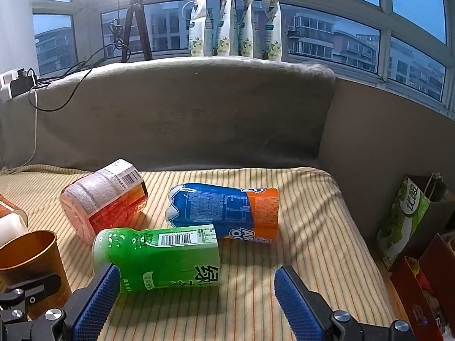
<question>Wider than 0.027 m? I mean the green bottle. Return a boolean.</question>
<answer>true</answer>
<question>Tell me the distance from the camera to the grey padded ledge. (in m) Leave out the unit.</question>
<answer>0.40</answer>
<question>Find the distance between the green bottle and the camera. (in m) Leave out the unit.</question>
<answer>0.20</answer>
